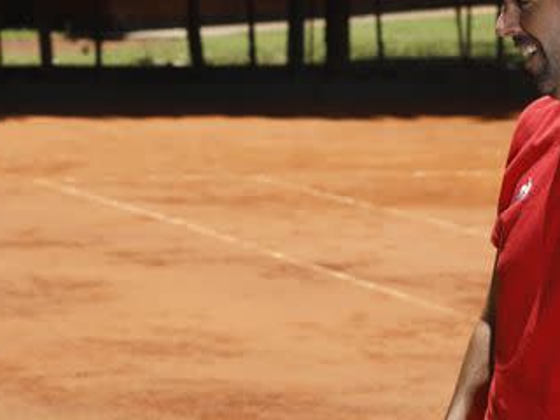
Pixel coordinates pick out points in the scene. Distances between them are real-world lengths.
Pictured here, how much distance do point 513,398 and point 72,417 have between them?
7501 millimetres

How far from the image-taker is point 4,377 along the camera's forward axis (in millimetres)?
12882

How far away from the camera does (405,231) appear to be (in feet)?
62.3

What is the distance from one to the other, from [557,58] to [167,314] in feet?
35.1

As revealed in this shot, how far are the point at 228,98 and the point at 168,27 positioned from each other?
45.2ft

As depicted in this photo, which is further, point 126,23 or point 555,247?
point 126,23

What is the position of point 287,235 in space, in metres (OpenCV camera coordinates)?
(0.07, 0.23, 18.68)

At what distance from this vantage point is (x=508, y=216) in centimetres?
474

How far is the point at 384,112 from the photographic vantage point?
30.3m

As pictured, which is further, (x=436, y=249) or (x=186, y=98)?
(x=186, y=98)

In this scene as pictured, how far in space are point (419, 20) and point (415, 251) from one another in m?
31.2

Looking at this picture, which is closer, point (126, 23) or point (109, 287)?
point (109, 287)

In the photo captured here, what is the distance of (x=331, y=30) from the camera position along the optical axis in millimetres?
33459

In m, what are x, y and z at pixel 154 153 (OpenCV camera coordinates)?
(-1.54, -0.70, 25.03)

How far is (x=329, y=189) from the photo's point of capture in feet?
71.5

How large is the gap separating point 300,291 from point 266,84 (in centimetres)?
1619

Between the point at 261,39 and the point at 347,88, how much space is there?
36.3 ft

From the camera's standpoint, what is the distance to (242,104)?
31.1m

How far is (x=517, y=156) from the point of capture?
487 centimetres

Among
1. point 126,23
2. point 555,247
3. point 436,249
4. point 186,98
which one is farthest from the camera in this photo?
point 126,23

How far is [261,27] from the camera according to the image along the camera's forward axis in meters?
45.8

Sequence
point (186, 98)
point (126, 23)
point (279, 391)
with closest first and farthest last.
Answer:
point (279, 391) < point (186, 98) < point (126, 23)

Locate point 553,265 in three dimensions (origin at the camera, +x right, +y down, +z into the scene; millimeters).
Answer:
(600, 121, 4486)
